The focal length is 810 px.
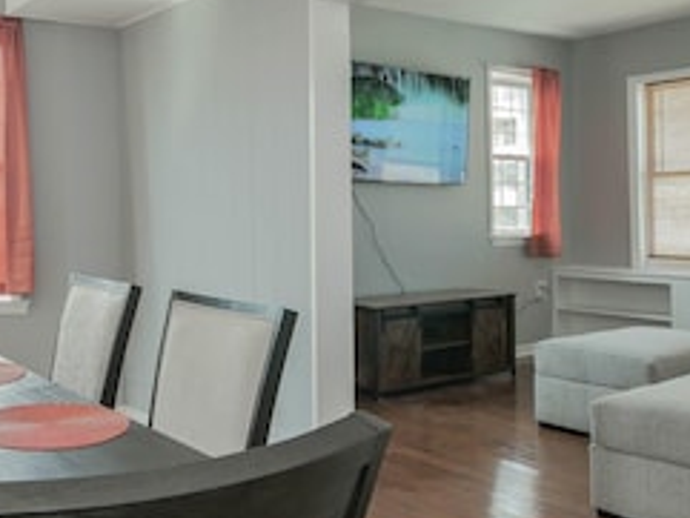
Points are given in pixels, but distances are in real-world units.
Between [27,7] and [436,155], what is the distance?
10.4 ft

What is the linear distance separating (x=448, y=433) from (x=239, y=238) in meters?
1.62

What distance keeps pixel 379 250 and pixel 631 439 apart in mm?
2619

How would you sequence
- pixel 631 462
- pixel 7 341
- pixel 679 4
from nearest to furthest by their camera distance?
1. pixel 631 462
2. pixel 7 341
3. pixel 679 4

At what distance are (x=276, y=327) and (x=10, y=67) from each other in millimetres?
3167

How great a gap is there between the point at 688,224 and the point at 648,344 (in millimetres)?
2446

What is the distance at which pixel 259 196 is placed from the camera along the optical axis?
375cm

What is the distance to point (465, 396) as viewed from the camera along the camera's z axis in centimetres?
560

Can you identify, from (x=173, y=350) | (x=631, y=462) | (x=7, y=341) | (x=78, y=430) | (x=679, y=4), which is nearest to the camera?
(x=78, y=430)

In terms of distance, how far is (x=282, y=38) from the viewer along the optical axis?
357 centimetres

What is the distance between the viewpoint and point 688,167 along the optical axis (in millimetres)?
6844

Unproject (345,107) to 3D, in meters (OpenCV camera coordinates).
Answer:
(-0.02, -0.65, 3.52)

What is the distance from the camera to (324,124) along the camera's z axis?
3.47m

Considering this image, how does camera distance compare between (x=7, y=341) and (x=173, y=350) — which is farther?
(x=7, y=341)

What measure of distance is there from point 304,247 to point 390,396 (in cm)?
216

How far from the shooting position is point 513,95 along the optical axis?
684 cm

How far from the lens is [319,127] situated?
3457 millimetres

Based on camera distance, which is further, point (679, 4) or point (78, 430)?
point (679, 4)

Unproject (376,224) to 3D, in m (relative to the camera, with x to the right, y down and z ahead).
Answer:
(0.17, -0.25, 5.82)

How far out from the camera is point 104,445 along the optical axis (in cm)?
157

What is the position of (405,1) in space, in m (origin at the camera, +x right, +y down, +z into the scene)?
(0.36, -1.73, 5.61)

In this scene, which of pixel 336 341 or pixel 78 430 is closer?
pixel 78 430

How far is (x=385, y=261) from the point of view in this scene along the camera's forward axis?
5887 mm
